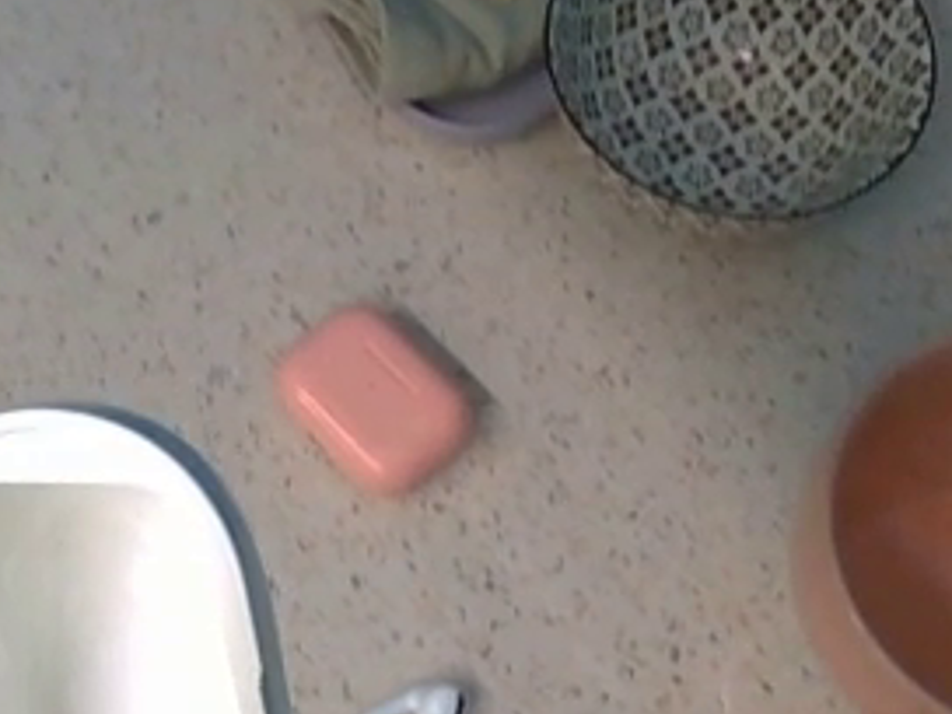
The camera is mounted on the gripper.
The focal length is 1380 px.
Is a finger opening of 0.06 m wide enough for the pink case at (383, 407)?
yes
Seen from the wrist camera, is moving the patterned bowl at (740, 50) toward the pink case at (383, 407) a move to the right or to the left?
left
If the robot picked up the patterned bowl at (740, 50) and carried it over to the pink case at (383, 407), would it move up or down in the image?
down
